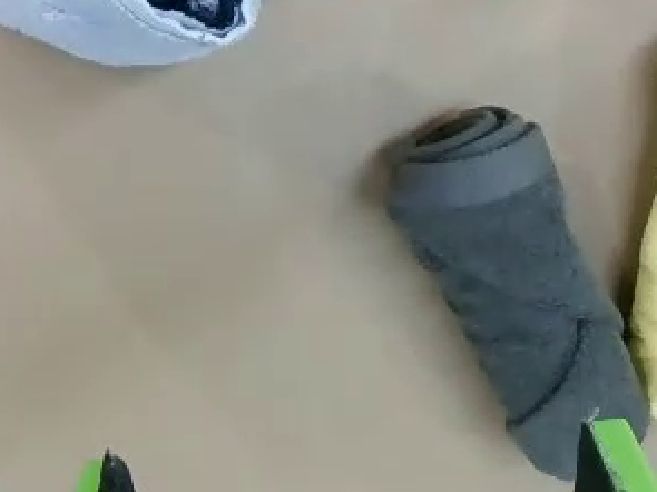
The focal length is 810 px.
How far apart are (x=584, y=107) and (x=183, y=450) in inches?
11.73

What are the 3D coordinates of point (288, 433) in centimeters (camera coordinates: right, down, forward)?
(-2.2, 10.6, 45.0)

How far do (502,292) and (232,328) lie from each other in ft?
0.484

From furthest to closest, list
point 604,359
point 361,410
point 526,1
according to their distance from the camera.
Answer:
point 361,410 → point 526,1 → point 604,359

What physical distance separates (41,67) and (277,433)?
0.237 m

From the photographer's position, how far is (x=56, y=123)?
39.4 cm

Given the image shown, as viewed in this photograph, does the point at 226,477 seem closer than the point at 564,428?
No

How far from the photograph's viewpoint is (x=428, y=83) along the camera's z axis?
0.421 meters

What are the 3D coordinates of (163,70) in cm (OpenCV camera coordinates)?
(-8.3, -8.9, 39.7)

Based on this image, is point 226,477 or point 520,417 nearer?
point 520,417

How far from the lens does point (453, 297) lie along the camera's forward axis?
0.390 metres

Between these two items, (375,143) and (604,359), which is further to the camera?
(375,143)

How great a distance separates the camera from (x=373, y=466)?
1.520ft

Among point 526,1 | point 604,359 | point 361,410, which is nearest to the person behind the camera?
point 604,359

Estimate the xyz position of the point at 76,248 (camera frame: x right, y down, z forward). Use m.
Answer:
(-0.131, 0.001, 0.408)

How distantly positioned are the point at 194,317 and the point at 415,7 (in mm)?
202

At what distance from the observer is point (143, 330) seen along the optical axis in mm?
423

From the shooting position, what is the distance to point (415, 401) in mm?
459

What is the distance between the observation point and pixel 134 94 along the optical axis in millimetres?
397

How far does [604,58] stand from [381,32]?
0.132 meters

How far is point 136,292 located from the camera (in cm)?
41.9

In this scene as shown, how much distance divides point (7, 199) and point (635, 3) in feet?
1.200

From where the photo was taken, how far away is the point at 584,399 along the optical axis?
0.388m
